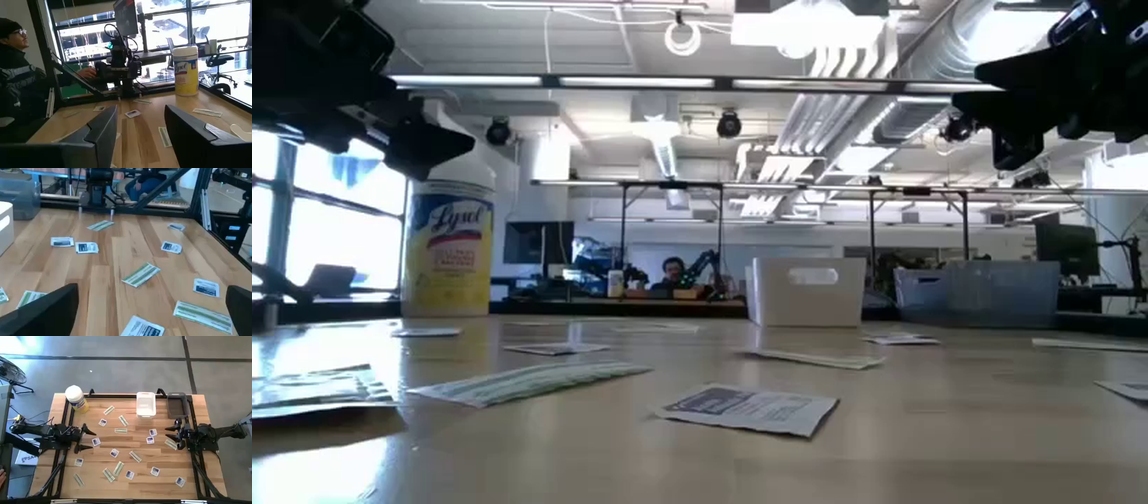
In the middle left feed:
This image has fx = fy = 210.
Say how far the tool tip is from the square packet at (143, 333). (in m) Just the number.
0.194
